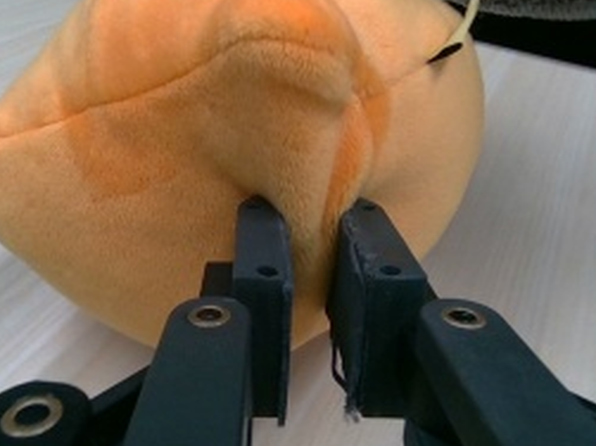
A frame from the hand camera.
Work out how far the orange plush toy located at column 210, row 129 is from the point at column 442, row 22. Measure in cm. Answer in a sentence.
A straight line from the orange plush toy located at column 210, row 129 to the point at column 442, row 22 would be 6.9 centimeters long.
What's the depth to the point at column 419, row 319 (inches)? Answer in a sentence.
Seen from the camera, the point at column 419, row 319 lies at a depth of 2.9 inches.
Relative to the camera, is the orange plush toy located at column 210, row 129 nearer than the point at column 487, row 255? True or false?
True
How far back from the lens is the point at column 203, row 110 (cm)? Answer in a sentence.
Seen from the camera, the point at column 203, row 110 lies at a depth of 9.2 centimeters.
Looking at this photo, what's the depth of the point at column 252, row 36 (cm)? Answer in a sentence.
From the viewpoint of this photo, the point at column 252, row 36 is 8.4 centimeters away.
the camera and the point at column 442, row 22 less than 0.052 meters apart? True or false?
False
